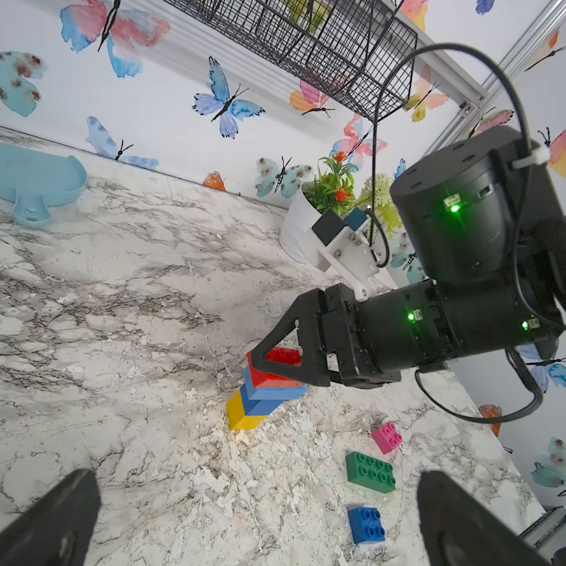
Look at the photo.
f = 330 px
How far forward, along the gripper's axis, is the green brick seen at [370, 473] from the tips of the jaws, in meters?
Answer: 0.221 m
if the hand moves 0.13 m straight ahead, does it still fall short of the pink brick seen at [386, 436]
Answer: Yep
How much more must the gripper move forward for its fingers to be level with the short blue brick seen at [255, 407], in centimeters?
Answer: 19.1 cm
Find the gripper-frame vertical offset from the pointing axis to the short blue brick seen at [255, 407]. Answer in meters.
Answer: 0.160 m down
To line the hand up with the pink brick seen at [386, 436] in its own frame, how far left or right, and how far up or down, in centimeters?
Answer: 19.1 cm right, 29.7 cm down
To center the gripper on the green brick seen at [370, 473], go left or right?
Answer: Right
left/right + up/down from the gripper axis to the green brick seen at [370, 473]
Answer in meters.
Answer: 0.149 m right, 0.294 m down
